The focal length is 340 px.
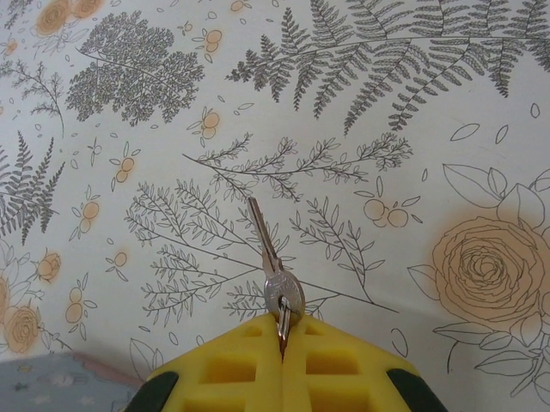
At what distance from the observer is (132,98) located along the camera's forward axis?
22.2 centimetres

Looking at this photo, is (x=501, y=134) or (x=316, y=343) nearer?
(x=316, y=343)

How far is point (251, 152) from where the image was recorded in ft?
0.58

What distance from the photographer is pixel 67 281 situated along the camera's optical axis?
20.0 centimetres

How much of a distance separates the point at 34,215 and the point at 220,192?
14.5 cm

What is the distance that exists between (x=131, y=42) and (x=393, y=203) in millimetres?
214

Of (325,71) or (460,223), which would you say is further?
(325,71)

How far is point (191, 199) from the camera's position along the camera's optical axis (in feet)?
0.60

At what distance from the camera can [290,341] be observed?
7.5cm

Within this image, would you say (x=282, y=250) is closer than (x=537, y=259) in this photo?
No

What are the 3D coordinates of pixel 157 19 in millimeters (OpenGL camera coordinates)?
(-85, 132, -234)

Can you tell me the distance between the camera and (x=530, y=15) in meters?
0.14

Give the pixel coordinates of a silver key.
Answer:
(274,263)

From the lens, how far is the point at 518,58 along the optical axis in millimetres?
142

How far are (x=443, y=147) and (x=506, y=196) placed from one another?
0.03m

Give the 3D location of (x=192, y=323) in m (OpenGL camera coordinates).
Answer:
(-0.042, -0.057, -0.164)

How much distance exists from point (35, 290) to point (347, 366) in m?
0.22

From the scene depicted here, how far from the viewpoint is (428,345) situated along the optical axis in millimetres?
126
